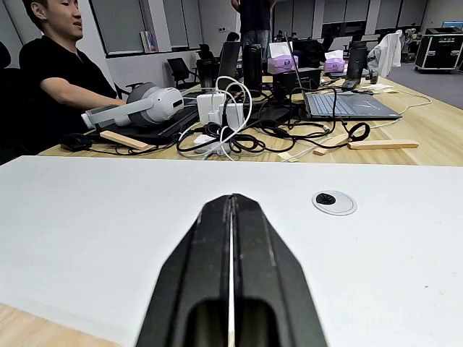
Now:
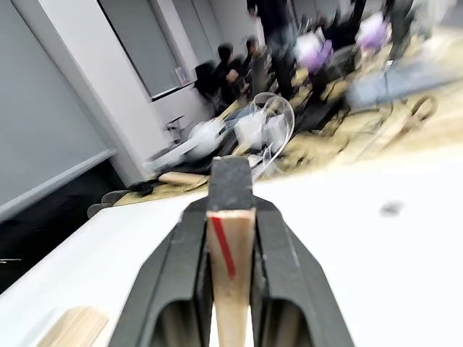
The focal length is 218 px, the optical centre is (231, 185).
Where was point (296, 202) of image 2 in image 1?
[235, 184]
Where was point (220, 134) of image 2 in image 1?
[175, 106]
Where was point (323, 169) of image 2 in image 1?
[267, 162]
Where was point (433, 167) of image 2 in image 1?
[354, 177]
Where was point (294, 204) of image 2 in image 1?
[234, 185]
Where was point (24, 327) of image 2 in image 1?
out of view
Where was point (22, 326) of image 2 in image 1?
out of view
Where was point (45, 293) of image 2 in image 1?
out of view
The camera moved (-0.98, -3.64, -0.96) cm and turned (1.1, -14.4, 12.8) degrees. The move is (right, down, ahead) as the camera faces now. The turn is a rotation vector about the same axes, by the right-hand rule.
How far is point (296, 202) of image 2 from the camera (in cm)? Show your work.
In image 1: (235, 184)
Lens distortion: small
With the camera's turn undone = (235, 184) rotated by (-1.1, 14.4, -12.8) degrees = (291, 181)
Parallax in y = 181 - 202 = -21 px
Pixels from centre = 181 - 185 = -4 px
Depth = (focal length * move down - pixels from centre * move ahead) / parallax = (218 * (-3.64) - (-4) * (-0.96)) / (-21) = (-793.52 - 3.84) / (-21) = -797.36 / (-21) = 38.0 cm
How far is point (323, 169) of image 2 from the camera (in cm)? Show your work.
In image 1: (267, 162)
Lens distortion: small
With the camera's turn undone = (267, 162) rotated by (-1.1, 14.4, -12.8) degrees = (320, 150)
Parallax in y = 150 - 169 = -19 px
Pixels from centre = 150 - 185 = -35 px
Depth = (focal length * move down - pixels from centre * move ahead) / parallax = (218 * (-3.64) - (-35) * (-0.96)) / (-19) = (-793.52 - 33.6) / (-19) = -827.12 / (-19) = 43.5 cm
